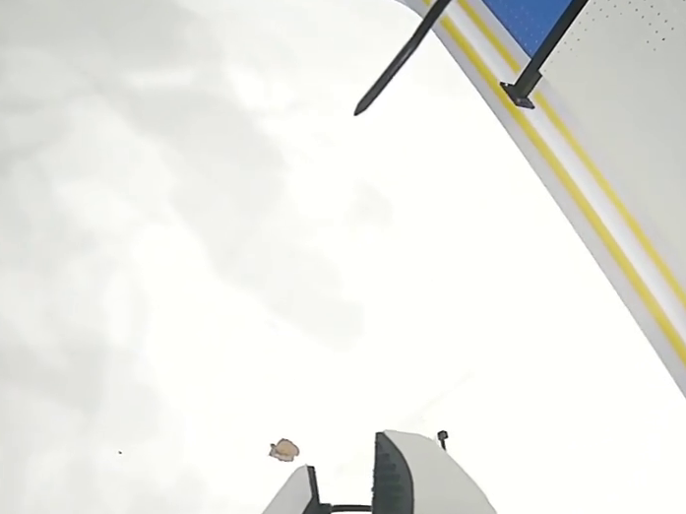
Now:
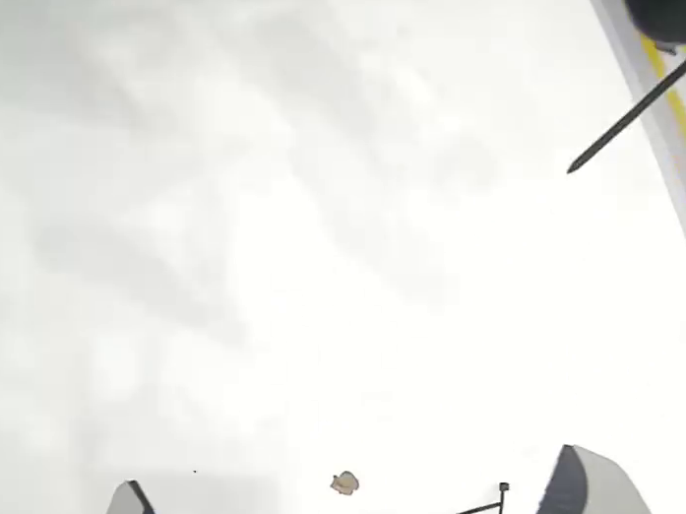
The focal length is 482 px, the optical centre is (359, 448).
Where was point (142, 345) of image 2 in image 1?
[54, 342]
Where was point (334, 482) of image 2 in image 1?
[272, 451]
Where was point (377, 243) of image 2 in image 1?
[280, 239]
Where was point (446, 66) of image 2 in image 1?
[319, 99]
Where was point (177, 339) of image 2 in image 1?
[90, 334]
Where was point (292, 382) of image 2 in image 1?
[215, 363]
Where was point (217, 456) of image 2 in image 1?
[145, 438]
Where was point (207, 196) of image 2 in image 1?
[107, 211]
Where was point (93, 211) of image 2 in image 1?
out of view
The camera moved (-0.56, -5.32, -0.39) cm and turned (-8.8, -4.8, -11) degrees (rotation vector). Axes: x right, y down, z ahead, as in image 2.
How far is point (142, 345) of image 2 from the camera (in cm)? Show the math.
Same point in image 1: (54, 342)
Lens distortion: small
Corrected for the turn = (54, 342) rotated by (8.8, 4.8, 11) degrees = (125, 214)
Shift in y = 214 - 345 = -131 px
Pixels from centre = 214 - 448 = -234 px
Depth = (focal length * move down - pixels from centre * move ahead) / shift = (482 * (-5.32) - (-234) * (-0.39)) / (-131) = (-2564.24 - 91.26) / (-131) = -2655.5 / (-131) = 20.3 cm
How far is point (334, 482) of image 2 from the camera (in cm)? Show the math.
Same point in image 1: (272, 451)
Lens distortion: small
Corrected for the turn = (272, 451) rotated by (8.8, 4.8, 11) degrees = (320, 364)
Shift in y = 364 - 482 = -118 px
Pixels from centre = 364 - 448 = -84 px
Depth = (focal length * move down - pixels from centre * move ahead) / shift = (482 * (-5.32) - (-84) * (-0.39)) / (-118) = (-2564.24 - 32.76) / (-118) = -2597 / (-118) = 22.0 cm
